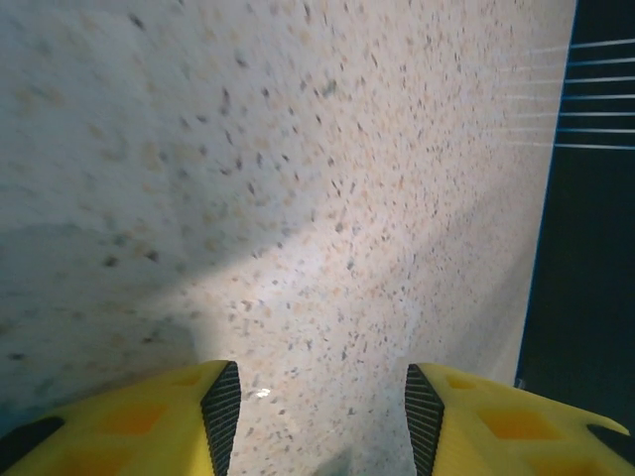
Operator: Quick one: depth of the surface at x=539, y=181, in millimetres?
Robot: Roughly 402 millimetres.
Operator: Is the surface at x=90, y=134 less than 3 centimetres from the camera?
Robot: No.
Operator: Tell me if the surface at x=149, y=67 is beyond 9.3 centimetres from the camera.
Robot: No.
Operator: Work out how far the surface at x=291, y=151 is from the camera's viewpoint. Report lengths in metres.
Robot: 0.106 metres or so.
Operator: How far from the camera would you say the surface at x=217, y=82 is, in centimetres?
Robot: I'd say 8.4 centimetres.
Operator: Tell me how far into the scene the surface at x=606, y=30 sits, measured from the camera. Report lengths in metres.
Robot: Its depth is about 0.402 metres.
